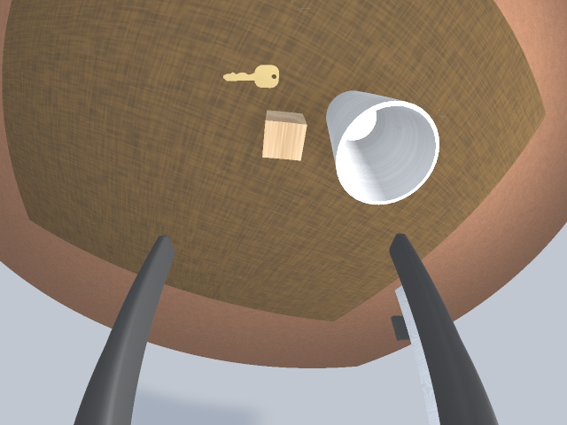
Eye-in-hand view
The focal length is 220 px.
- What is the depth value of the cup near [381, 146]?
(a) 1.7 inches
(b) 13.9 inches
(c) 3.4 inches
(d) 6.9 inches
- (d) 6.9 inches
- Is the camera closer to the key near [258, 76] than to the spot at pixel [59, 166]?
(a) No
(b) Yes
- (b) Yes
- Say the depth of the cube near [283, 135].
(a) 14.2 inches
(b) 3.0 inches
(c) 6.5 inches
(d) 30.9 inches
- (c) 6.5 inches
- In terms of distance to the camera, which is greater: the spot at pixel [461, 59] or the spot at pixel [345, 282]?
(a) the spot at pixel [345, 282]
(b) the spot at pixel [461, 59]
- (a) the spot at pixel [345, 282]
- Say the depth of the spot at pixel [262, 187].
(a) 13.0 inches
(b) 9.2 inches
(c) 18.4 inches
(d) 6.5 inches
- (b) 9.2 inches
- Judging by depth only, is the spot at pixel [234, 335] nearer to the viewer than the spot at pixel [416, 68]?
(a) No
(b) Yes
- (a) No
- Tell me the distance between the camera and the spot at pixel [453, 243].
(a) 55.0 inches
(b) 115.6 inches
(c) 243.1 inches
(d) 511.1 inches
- (a) 55.0 inches
